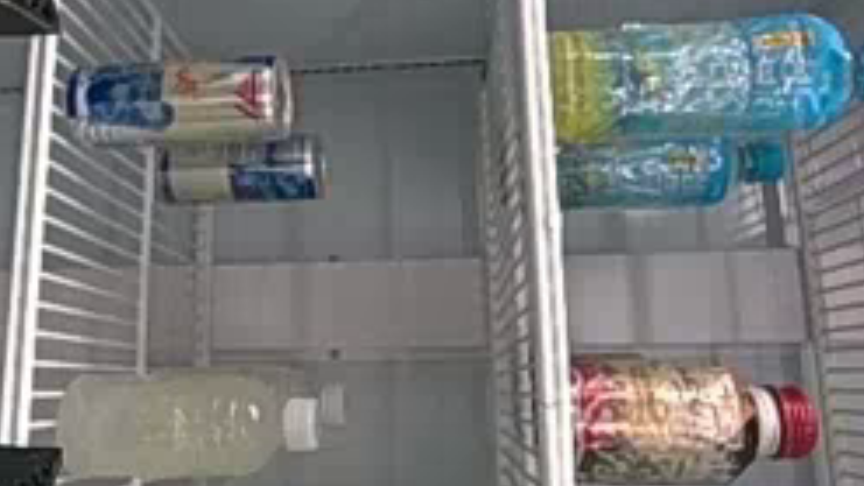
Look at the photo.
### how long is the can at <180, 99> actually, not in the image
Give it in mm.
139 millimetres

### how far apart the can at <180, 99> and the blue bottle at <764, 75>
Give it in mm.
323 millimetres

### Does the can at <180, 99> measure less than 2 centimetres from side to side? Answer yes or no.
No

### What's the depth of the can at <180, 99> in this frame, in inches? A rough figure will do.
18 inches

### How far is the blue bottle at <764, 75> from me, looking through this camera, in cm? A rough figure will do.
40 centimetres

